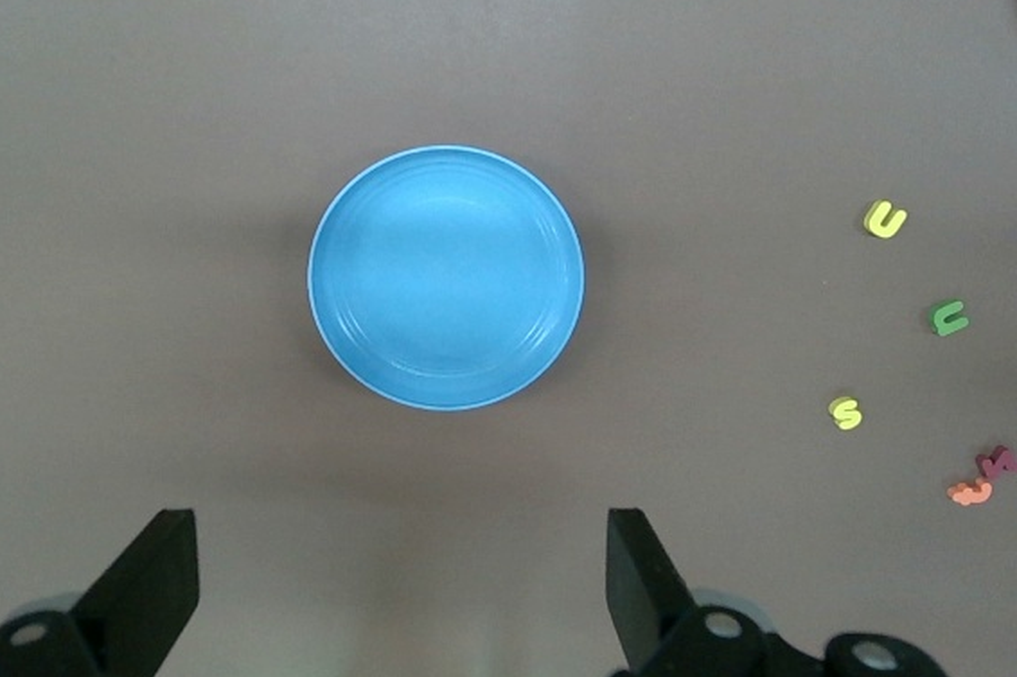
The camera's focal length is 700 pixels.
<question>Give me the width of the blue plate located at (448,275), please. Answer in m. Return JSON.</question>
<answer>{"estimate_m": 0.196}</answer>
